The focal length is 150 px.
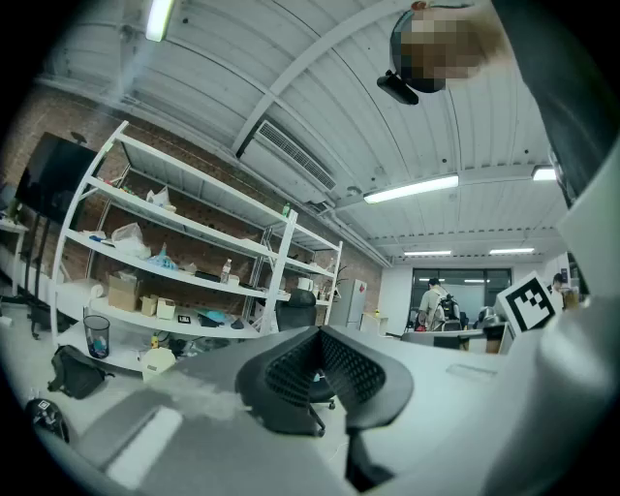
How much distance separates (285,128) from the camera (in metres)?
1.428

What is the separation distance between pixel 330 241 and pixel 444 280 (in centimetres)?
388.9

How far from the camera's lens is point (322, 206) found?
2.520 metres

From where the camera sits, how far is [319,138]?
1.328 m

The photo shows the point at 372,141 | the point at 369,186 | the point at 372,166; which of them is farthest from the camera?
the point at 369,186

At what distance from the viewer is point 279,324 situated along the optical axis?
111.9 cm

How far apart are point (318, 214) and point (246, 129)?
5.418ft

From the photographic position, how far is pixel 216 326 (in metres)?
1.082

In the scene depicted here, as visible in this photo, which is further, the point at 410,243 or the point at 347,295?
the point at 410,243

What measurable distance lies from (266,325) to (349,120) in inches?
89.11

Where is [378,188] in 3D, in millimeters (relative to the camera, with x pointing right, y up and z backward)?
(995, 967, -2045)

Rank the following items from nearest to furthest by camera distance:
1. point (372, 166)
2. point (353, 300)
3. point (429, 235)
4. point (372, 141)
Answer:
point (372, 141)
point (372, 166)
point (353, 300)
point (429, 235)

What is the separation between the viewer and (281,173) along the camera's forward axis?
1788mm

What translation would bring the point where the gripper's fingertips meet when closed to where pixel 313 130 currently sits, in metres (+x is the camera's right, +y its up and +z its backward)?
(-0.010, 1.295, -1.141)

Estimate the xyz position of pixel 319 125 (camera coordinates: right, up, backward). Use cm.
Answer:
(6.3, 139.9, -133.2)

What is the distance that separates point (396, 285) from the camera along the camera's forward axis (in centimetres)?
446.5

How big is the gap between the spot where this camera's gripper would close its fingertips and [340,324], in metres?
2.731

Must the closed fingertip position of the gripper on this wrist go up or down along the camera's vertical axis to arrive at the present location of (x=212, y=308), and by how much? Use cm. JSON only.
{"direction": "down", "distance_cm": 63.6}

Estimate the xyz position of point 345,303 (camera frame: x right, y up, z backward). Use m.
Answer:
(0.581, -0.964, -2.561)

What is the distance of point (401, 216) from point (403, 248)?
167.1 centimetres

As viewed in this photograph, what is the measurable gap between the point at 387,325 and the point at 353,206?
396.8 centimetres

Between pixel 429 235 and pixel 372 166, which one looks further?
pixel 429 235

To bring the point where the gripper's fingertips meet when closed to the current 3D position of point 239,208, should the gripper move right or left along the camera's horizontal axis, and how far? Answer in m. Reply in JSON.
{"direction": "left", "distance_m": 0.844}

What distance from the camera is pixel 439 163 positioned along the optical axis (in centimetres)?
129.0

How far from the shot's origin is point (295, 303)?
1273 mm

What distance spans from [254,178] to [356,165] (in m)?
1.460

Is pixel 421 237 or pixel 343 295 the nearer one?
pixel 343 295
